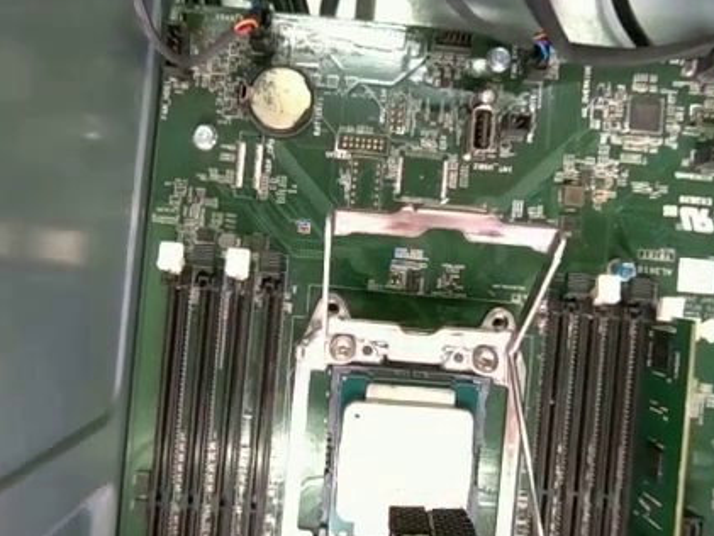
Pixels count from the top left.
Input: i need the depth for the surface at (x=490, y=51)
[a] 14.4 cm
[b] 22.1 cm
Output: b
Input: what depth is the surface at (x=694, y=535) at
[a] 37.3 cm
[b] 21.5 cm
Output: b
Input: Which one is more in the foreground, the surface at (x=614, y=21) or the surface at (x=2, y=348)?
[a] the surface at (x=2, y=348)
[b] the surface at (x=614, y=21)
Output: a
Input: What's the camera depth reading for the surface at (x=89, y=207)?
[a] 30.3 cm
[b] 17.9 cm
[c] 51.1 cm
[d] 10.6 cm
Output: b
